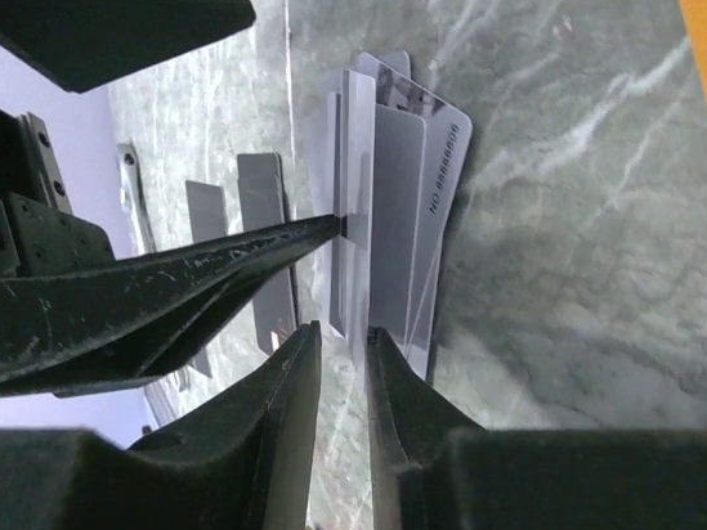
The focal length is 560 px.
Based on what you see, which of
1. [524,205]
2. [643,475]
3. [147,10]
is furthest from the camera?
[147,10]

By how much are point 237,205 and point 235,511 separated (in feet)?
0.854

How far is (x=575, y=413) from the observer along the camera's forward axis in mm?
123

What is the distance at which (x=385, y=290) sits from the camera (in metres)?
0.175

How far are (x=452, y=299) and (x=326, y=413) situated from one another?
4.55 inches

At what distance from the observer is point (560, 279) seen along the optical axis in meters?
0.121

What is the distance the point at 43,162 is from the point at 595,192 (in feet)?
0.593

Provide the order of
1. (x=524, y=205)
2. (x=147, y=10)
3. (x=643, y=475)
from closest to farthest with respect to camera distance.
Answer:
(x=643, y=475) < (x=524, y=205) < (x=147, y=10)

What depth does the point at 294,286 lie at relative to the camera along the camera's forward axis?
0.836ft

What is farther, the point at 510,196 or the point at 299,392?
the point at 510,196

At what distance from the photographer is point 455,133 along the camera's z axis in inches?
5.51

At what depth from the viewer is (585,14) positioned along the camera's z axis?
104mm

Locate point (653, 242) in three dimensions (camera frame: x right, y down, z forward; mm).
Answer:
(55, -4, 100)

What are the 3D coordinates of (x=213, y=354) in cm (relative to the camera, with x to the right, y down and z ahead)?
(-10.4, 6.6, 41.5)

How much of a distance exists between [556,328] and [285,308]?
156 mm

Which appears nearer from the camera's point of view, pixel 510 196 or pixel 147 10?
pixel 510 196

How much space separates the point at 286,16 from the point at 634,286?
16.7cm

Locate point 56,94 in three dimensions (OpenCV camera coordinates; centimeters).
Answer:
(-33.7, -19.4, 63.5)

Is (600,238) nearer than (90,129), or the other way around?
(600,238)

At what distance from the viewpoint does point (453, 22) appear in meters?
0.135

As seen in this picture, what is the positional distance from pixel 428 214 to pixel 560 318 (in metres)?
0.047

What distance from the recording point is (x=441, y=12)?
13.8 centimetres

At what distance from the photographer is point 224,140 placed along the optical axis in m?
0.306
